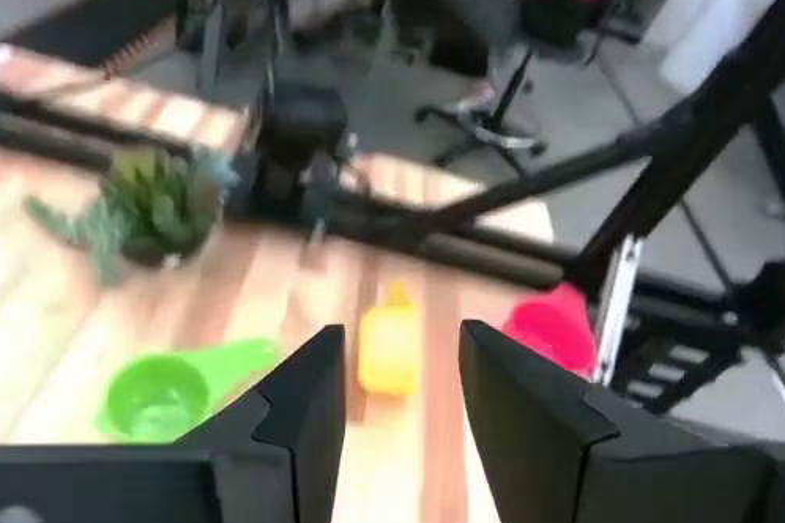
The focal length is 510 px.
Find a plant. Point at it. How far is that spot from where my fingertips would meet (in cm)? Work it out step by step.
Where the fingertips would meet: at (402, 345), depth ~ 11.0 cm
Plant: at (148, 219), depth ~ 42.0 cm
Forward = object depth - fingertip depth = 42.0 - 11.0 = 31.0 cm
Right of the fingertips ~ -18.0 cm
Down from the fingertips ~ -4.9 cm
Straight-line distance = sqrt(forward**2 + right**2 + down**2) = sqrt(31.0**2 + (-18.0)**2 + (-4.9)**2) = 36.2 cm
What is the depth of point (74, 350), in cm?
40.6
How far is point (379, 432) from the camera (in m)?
0.423
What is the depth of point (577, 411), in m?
0.066
